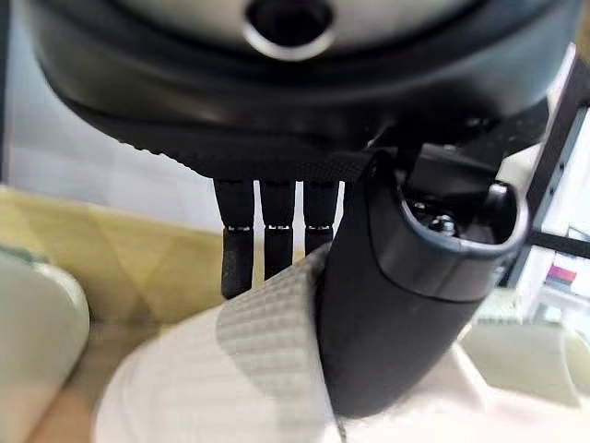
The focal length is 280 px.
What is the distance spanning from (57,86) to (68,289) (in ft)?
0.484

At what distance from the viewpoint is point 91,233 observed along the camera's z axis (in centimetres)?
18.4

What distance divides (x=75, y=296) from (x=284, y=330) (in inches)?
5.89

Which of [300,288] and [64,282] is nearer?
[300,288]

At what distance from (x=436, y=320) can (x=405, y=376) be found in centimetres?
2.3

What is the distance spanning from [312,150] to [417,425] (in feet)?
0.296

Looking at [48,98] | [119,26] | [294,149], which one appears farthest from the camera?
[48,98]

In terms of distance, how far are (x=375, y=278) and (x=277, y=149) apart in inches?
1.41

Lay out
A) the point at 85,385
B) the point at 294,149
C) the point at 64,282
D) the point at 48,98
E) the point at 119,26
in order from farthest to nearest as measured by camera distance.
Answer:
the point at 48,98 > the point at 64,282 > the point at 85,385 > the point at 294,149 > the point at 119,26

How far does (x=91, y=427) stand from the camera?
11.7 centimetres

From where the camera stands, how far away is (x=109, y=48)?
1.72 inches

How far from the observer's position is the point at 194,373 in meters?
0.084

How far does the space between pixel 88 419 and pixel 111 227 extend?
0.115 meters

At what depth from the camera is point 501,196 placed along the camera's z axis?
6.3 centimetres

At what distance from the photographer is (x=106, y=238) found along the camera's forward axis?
188 millimetres

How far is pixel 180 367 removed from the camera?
0.090m

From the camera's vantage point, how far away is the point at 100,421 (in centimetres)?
10.8

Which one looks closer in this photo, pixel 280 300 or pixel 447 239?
pixel 447 239

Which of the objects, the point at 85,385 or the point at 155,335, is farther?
the point at 155,335

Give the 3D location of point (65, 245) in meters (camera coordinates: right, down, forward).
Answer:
(-0.156, 0.008, 0.179)

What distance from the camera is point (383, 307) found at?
0.209ft

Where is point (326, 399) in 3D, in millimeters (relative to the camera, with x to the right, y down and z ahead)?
(4, 38, 64)

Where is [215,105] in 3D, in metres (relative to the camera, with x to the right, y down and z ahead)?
(-0.017, -0.023, 0.051)
